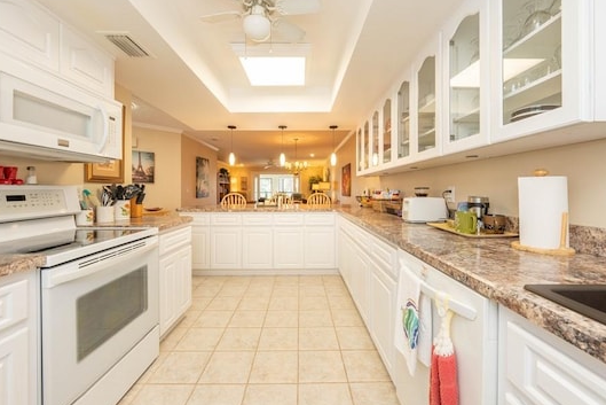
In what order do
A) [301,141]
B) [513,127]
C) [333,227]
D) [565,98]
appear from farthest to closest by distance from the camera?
1. [301,141]
2. [333,227]
3. [513,127]
4. [565,98]

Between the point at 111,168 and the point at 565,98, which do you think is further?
the point at 111,168

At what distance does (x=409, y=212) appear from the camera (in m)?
2.17

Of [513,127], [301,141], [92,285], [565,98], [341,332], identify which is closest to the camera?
[565,98]

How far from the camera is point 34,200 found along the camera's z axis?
162 cm

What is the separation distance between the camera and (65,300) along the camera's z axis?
122cm

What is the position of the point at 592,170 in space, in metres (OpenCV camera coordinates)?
(1.17, -0.13, 1.12)

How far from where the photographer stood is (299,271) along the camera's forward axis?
3.81m

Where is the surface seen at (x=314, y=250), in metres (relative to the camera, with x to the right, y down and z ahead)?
(0.16, 0.63, 3.78)

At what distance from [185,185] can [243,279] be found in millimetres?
3137

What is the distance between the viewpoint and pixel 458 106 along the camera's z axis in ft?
5.06

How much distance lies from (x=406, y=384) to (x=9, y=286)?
164 centimetres

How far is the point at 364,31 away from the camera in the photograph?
5.77 feet

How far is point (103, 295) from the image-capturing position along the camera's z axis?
4.78 ft

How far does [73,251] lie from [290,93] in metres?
2.89

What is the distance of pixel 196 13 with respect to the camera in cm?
201

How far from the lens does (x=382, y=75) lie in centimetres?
242

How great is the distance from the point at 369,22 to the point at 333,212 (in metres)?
2.45

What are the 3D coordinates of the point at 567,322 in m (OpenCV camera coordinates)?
(0.52, 0.24, 0.56)

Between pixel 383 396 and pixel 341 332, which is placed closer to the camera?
pixel 383 396

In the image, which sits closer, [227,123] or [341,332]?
[341,332]

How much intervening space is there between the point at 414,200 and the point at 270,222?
2056mm

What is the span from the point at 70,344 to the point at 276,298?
1935 millimetres
